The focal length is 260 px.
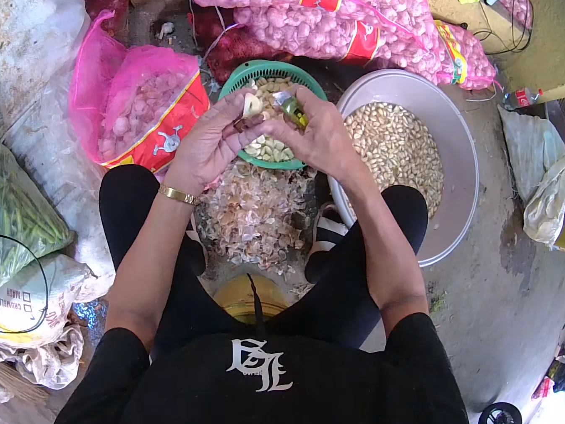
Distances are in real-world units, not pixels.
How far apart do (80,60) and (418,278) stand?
726mm

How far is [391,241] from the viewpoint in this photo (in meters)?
0.32

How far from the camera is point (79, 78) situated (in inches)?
13.95

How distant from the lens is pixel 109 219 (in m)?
0.33

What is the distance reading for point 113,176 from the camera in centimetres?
33.1

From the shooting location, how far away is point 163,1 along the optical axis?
0.61 metres

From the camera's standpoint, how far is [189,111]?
1.536 feet

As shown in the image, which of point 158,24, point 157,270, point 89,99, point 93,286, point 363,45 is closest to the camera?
point 157,270

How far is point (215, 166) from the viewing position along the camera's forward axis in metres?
0.32

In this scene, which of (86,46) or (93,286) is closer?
(86,46)

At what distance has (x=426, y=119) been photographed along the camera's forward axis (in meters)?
0.81

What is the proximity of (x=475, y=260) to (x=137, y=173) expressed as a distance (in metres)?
1.31

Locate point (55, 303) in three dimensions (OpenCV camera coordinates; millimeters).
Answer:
(-440, 188, 340)

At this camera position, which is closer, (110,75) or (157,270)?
(157,270)

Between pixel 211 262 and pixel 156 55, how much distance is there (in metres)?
0.61

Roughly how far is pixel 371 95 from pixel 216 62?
51.6cm

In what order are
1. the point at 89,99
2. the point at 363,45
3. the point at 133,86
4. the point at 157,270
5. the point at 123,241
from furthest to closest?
the point at 363,45, the point at 133,86, the point at 89,99, the point at 123,241, the point at 157,270

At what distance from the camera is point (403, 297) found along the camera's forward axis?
1.091 ft

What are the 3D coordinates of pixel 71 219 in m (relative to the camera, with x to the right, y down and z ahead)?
(-0.448, 0.018, 0.421)

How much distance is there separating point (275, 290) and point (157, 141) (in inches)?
21.07

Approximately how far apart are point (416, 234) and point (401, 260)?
0.09 meters

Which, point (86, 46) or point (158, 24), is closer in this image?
point (86, 46)

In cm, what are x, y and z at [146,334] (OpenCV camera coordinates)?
(-17.2, 16.2, 27.7)
